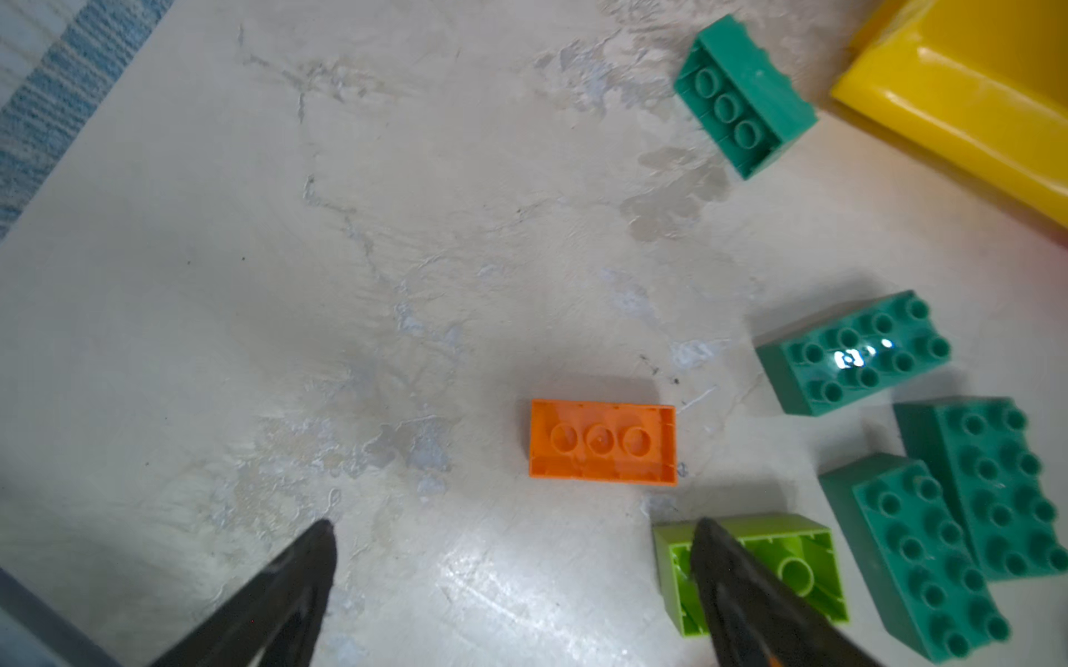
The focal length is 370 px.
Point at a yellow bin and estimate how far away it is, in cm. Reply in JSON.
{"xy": [925, 77], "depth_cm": 15.7}
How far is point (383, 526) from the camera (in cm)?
17.5
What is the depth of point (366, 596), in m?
0.171
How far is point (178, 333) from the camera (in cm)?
19.5
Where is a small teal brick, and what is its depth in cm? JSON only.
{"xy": [740, 95], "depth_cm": 17.8}
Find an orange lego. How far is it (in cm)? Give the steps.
Location: (591, 441)
Edge pixels: (531, 439), (675, 445)
Size in the image = √((675 − 531)² + (445 − 439)²) = 144 px
Real size ≈ 6.4 cm
Distance = focal length × real size ÷ size in the image = 370 × 6.4 ÷ 144 = 16.4 cm
